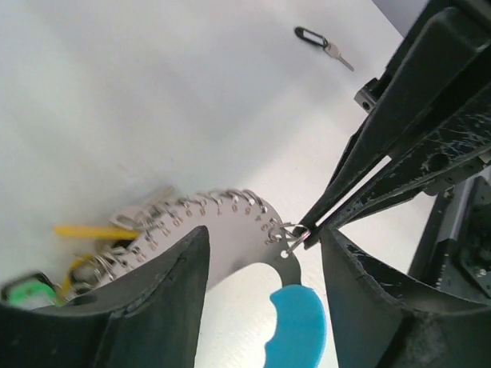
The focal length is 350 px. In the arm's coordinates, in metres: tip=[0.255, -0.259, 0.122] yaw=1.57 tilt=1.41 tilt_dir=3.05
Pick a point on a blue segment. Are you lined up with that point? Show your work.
Blue segment: pixel (293, 348)
Spot straight below the gripper: (220, 264)
Offset right in the picture ≈ 0.037 m
Offset up in the picture ≈ -0.041 m
Picture right, in the arm's axes = (cos(yaw), sin(yaw)) = (cos(1.57), sin(1.57)) = (0.001, 1.000)
Picture up, in the arm's axes = (-sin(yaw), cos(yaw)) = (-1.000, 0.001)
Move = offset right * picture right + offset up * picture up = 0.037 * (0.001, 1.000) + (-0.041) * (-1.000, 0.001) = (0.041, 0.037) m
New position = tip + move = (0.255, -0.259) + (0.041, 0.037) = (0.296, -0.222) m
Length of the move = sqrt(0.041^2 + 0.037^2) = 0.055 m
Lined up (within 0.02 m)? 0.055 >= 0.02, so no
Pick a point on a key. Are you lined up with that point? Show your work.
Key: pixel (331, 50)
Spot straight below the gripper: (220, 264)
Offset right in the picture ≈ 0.164 m
Offset up in the picture ≈ 0.342 m
Picture right, in the arm's axes = (cos(yaw), sin(yaw)) = (cos(1.57), sin(1.57)) = (0.001, 1.000)
Picture up, in the arm's axes = (-sin(yaw), cos(yaw)) = (-1.000, 0.001)
Move = offset right * picture right + offset up * picture up = 0.164 * (0.001, 1.000) + 0.342 * (-1.000, 0.001) = (-0.342, 0.164) m
New position = tip + move = (0.255, -0.259) + (-0.342, 0.164) = (-0.087, -0.095) m
Length of the move = sqrt((-0.342)^2 + 0.164^2) = 0.379 m
Lined up (within 0.02 m)? 0.379 >= 0.02, so no
